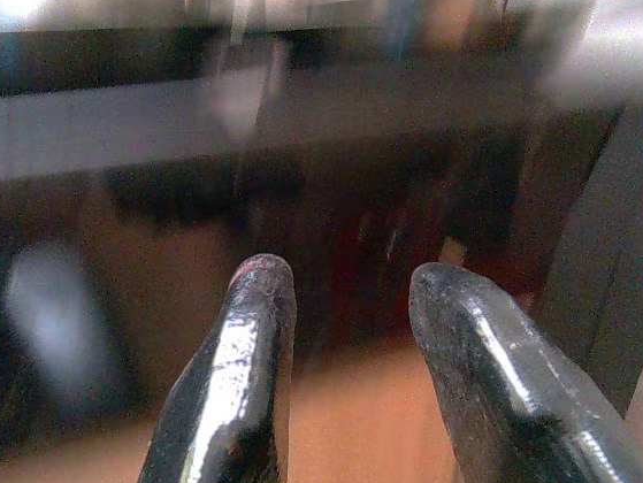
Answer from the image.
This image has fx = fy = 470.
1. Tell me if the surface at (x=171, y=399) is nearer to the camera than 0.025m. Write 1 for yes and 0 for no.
0
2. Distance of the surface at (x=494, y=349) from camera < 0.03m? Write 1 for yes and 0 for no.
0
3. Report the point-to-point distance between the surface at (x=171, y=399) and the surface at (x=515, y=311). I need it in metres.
0.052m
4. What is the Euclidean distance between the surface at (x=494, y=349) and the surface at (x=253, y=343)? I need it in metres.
0.034m
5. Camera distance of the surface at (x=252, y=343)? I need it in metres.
0.065m
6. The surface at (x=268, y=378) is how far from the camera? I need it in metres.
0.062m
